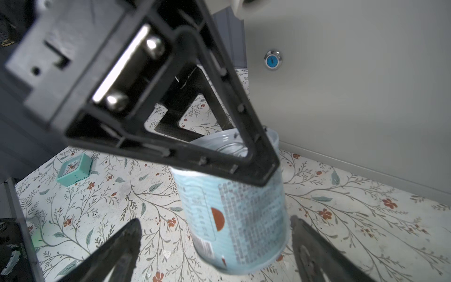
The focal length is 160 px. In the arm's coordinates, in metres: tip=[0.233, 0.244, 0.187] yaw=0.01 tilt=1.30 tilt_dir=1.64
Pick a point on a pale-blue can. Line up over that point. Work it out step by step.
Pale-blue can: pixel (237, 215)
Spot straight below the gripper: (215, 227)
Gap right in the image ~ 0.015 m
Gap up in the image ~ -0.002 m
Image right, in the arm's axes = (cos(yaw), sin(yaw)) = (cos(0.01), sin(0.01)) = (1.000, 0.010)
Image up, in the arm's axes = (-sin(yaw), cos(yaw)) = (-0.010, 1.000)
Move = gap right * image right + gap up * image up = 0.015 * (1.000, 0.010) + (-0.002) * (-0.010, 1.000) = (0.015, -0.002) m
New position = tip + move = (0.233, 0.244) + (0.015, -0.002) = (0.248, 0.242) m
Length of the move = sqrt(0.015**2 + (-0.002)**2) = 0.015 m
Lined up before moving (within 0.02 m)? 0.015 < 0.02, so yes
